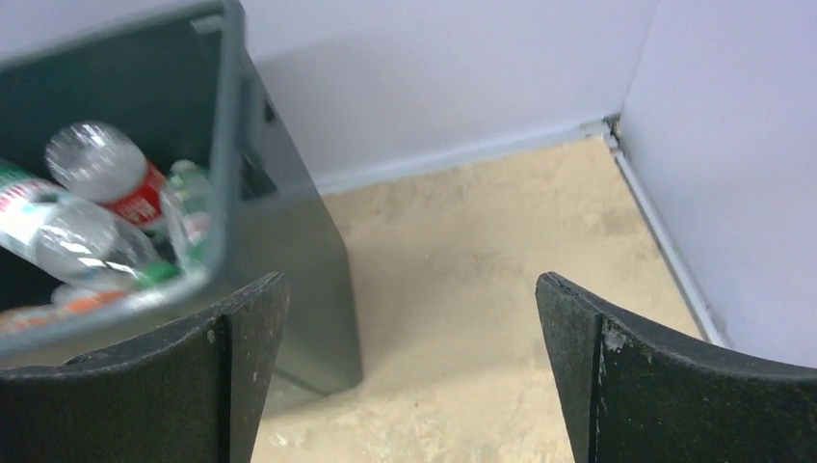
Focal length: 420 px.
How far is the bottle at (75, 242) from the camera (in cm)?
32.1
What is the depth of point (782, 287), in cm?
38.2
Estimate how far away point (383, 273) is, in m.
0.566
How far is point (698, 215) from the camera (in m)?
0.480
